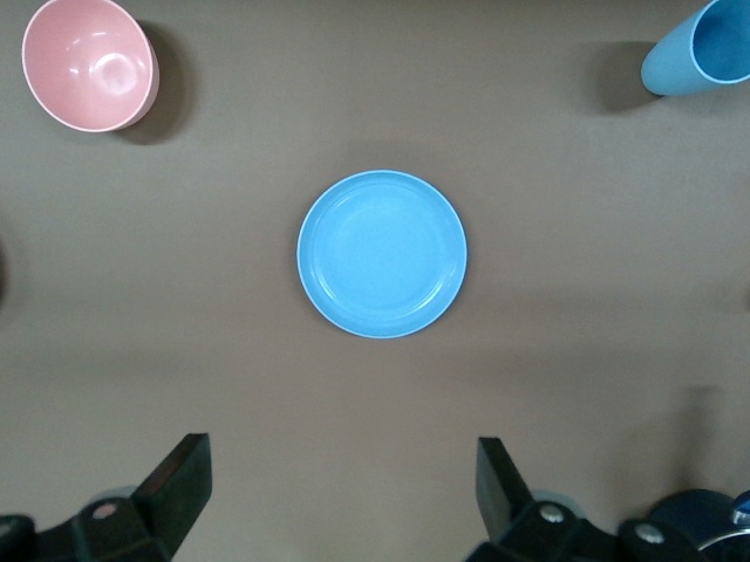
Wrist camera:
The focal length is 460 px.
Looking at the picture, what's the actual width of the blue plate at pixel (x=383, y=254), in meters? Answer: 0.201
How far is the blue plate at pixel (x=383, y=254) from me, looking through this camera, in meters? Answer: 0.549
